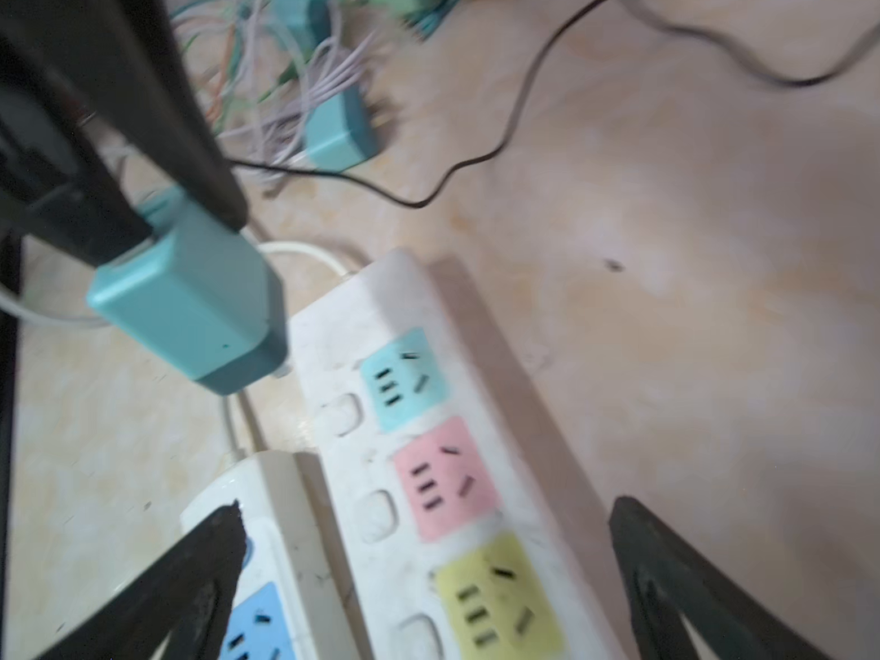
Compared with the plug, the jaws are further to the right in the image.
Pushing the teal socket to the plug moves it, in depth from the camera, closer
The teal socket lies, in relation to the plug, on the right side of it in the image.
